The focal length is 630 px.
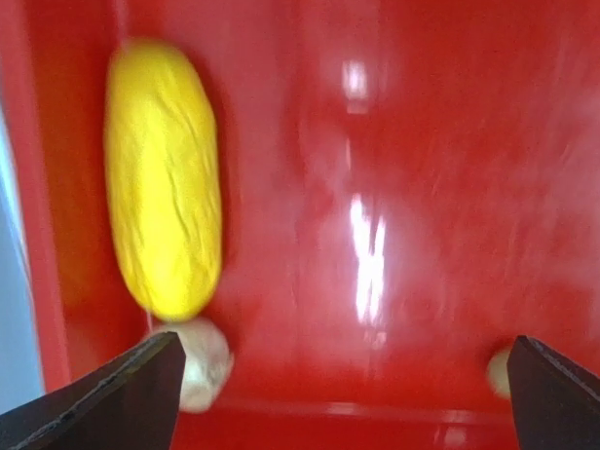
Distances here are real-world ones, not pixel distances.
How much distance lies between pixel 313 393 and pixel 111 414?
0.255 m

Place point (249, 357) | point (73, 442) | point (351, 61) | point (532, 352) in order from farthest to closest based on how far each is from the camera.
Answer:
1. point (249, 357)
2. point (351, 61)
3. point (532, 352)
4. point (73, 442)

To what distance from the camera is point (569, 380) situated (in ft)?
0.350

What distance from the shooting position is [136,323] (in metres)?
0.339

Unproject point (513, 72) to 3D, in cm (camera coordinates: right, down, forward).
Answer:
(10.1, -7.2, 29.7)

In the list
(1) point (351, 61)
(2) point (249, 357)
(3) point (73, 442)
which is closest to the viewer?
(3) point (73, 442)

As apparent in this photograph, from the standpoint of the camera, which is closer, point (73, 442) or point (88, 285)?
point (73, 442)

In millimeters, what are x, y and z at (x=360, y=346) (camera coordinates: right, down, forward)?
(33, 66, 339)

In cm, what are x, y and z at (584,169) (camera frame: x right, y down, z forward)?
(14.0, -2.7, 30.2)

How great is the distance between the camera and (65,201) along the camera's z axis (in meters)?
0.279

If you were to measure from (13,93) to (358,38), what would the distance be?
151mm

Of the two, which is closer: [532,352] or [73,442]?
[73,442]

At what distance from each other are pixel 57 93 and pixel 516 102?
20.5cm

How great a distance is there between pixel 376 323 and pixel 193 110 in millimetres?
144

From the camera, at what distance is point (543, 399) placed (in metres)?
0.117

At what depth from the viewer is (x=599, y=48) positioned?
289 mm

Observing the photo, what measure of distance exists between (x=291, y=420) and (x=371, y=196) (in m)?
0.134

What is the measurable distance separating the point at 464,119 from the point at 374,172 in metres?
0.051

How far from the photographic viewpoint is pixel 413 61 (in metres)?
0.303

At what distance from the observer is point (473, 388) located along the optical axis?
0.335 metres

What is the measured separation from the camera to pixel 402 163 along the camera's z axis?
0.314 m

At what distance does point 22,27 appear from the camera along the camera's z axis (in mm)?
252

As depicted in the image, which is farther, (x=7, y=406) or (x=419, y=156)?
(x=7, y=406)
